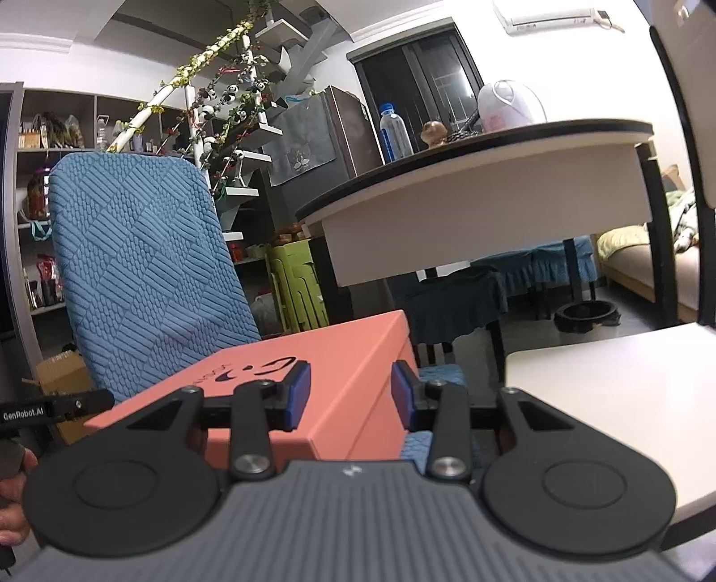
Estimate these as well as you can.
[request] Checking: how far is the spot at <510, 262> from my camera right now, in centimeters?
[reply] 172.6cm, roughly.
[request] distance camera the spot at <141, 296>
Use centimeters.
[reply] About 44.0cm.
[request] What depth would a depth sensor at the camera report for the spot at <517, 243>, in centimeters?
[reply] The spot at <517, 243> sits about 53.6cm away.
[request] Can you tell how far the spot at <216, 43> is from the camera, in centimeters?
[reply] Estimated at 141.3cm.
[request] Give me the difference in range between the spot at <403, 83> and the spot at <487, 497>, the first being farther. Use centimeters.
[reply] 218.5cm farther.
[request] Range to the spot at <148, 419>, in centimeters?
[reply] Around 7.3cm.
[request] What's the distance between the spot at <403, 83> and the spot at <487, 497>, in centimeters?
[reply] I get 277.1cm.
